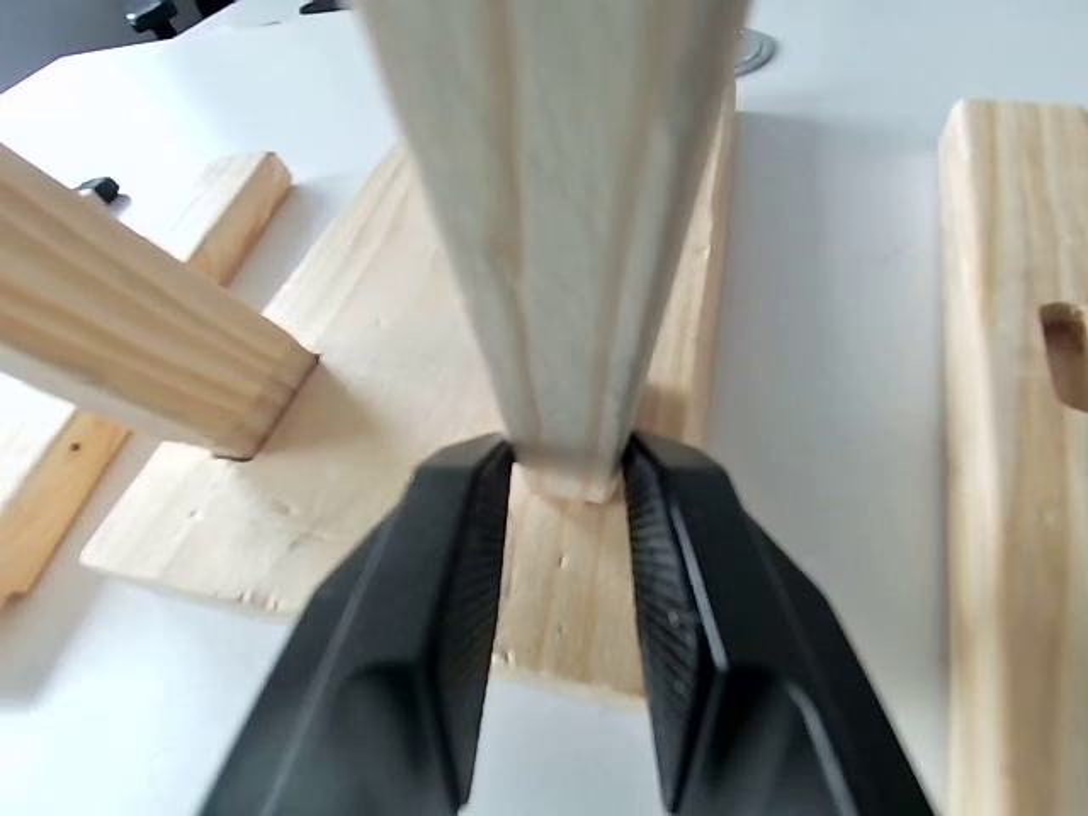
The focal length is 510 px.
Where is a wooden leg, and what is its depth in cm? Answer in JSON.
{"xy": [111, 327], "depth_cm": 11.4}
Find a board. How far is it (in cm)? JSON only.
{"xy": [1014, 160], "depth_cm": 16.1}
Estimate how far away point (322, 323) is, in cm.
17.1
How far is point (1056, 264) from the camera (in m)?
0.140
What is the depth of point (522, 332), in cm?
6.0
